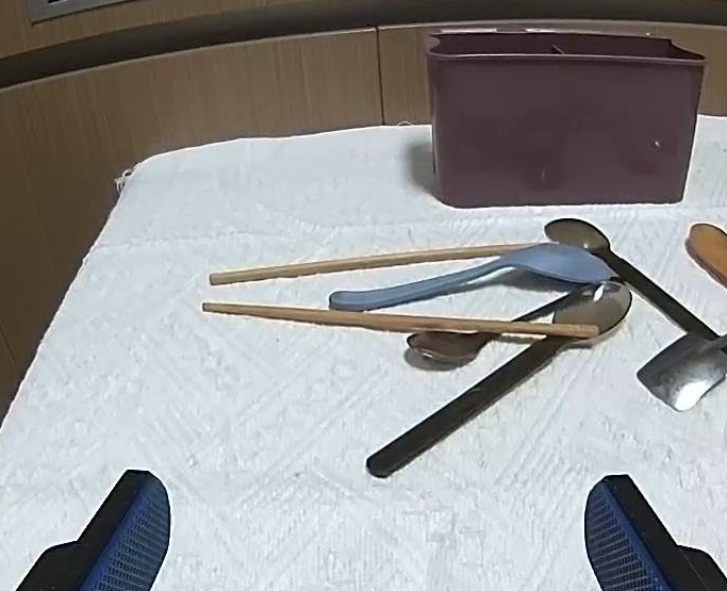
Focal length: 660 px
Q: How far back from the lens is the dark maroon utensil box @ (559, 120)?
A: ~39.2 cm.
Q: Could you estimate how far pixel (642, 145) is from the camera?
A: ~39.9 cm.
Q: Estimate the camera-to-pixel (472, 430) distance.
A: ~26.2 cm.
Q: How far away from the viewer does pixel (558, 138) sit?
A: ~39.9 cm.
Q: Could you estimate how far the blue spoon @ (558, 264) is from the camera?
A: ~33.7 cm.
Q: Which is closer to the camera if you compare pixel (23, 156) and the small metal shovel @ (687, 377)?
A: The small metal shovel @ (687, 377).
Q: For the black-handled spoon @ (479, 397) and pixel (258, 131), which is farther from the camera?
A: Pixel (258, 131).
